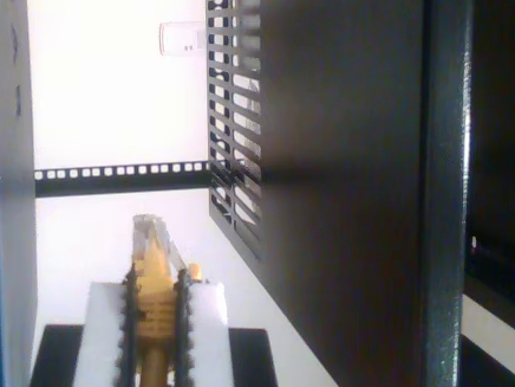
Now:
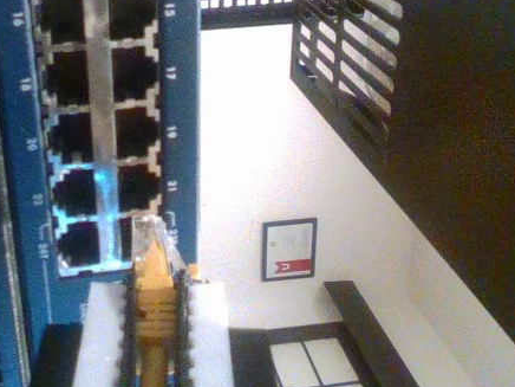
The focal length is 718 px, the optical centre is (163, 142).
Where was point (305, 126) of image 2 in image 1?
hidden
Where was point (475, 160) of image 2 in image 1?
[304, 232]
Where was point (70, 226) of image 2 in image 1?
out of view
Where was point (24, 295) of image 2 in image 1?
out of view
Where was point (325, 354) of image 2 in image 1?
out of view
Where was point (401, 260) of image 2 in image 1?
out of view
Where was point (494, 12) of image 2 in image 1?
[300, 109]
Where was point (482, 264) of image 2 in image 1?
[316, 323]
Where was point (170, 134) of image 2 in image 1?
out of view
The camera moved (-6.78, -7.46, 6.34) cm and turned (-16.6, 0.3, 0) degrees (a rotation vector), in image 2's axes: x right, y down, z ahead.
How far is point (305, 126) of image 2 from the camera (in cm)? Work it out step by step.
In image 1: hidden, so can't triangulate
Estimated depth ≈ 386.6 cm
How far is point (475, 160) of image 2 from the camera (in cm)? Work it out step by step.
In image 1: (304, 232)
Lens distortion: small
Without the rotation = (304, 232) rotated by (16.6, -0.3, 0) degrees = (301, 22)
Shift in x = 301 − 475 = -174 px
Pixels from centre = 301 − 163 = 138 px
Depth = (focal length × move right − pixels from centre × move ahead) / shift = (718 × (-6.78) − 138 × 6.34) / (-174) = (-4868.04 − 874.92) / (-174) = -5742.96 / (-174) = 33.0 cm
